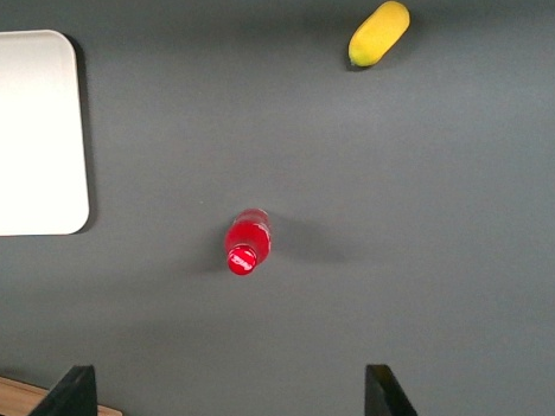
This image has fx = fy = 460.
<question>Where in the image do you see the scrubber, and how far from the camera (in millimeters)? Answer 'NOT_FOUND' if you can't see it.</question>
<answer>NOT_FOUND</answer>
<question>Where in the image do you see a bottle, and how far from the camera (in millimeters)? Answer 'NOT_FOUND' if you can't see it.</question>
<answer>249,241, 465 mm</answer>
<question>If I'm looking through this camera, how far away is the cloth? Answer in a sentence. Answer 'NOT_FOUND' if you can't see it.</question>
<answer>NOT_FOUND</answer>
